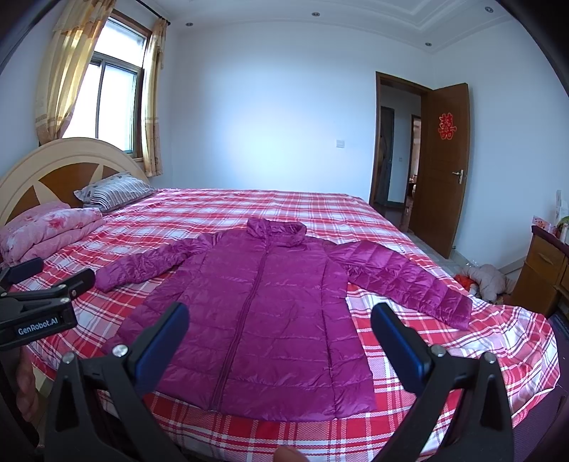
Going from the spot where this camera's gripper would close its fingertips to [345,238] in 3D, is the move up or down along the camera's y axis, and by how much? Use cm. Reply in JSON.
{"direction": "up", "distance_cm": 5.3}

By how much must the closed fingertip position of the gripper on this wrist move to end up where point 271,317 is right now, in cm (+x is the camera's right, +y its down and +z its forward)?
(-1.3, 9.5, 24.0)

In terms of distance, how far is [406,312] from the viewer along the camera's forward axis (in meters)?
0.385

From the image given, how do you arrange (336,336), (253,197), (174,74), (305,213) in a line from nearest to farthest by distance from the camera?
(336,336) < (305,213) < (253,197) < (174,74)

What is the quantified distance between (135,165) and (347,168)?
224.0cm

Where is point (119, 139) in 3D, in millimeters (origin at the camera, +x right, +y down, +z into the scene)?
(-1471, -957, 1455)

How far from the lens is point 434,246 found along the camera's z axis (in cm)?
213.0

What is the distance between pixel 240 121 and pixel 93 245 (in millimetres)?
2119

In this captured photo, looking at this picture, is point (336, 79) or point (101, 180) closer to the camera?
point (101, 180)

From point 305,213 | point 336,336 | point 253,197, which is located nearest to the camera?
point 336,336

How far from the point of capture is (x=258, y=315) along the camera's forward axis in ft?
1.218

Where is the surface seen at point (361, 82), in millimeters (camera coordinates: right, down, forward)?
(974, -1862, 1893)

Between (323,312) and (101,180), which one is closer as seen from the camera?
(323,312)

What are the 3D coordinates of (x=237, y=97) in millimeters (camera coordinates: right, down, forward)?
(-457, -1664, 2057)

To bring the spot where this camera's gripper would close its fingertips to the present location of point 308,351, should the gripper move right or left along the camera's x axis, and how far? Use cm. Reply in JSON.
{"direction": "right", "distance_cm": 4.6}

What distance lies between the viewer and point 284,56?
5.980ft

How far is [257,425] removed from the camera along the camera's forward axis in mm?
202

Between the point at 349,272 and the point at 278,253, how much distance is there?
19.5cm

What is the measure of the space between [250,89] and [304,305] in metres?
2.498

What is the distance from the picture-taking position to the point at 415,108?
10.328ft

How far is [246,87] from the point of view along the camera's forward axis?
2006mm

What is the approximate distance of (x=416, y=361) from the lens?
0.208 ft

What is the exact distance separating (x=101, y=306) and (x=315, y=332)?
0.459 m

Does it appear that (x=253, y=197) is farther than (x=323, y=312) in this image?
Yes

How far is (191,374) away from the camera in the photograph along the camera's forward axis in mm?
255

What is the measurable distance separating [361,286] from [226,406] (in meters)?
0.380

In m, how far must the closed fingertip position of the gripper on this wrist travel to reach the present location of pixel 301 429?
0.212
